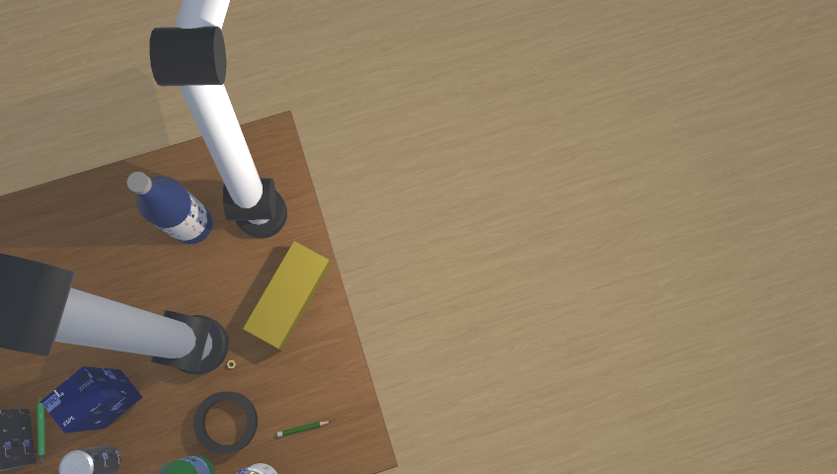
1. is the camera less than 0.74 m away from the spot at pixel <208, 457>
No.
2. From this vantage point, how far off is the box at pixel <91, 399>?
About 1.28 m.
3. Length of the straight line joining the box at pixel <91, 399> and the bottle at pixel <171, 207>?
About 0.31 m.
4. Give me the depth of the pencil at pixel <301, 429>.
About 1.43 m.
